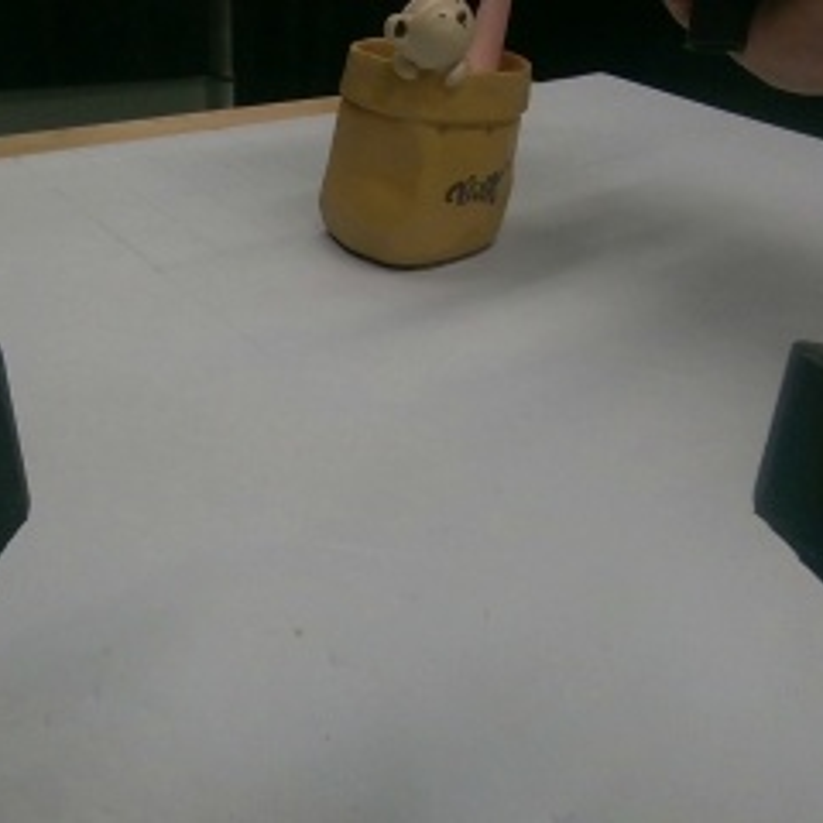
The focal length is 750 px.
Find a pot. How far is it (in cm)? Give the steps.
Pixel: (416, 176)
Opposite edges: (402, 265), (437, 76)
Span in the image = √((437 - 402)² + (265 - 76)²) = 192 px
True span ≈ 7.2 cm
Depth = focal length × true span / span in the image = 750 × 7.2 / 192 = 28.1 cm
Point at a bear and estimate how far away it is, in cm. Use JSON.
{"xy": [433, 32], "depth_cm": 25.6}
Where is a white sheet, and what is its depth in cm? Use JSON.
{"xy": [392, 426], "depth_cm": 22.3}
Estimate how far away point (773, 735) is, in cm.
15.0
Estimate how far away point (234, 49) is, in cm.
170.7
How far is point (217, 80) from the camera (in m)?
1.75
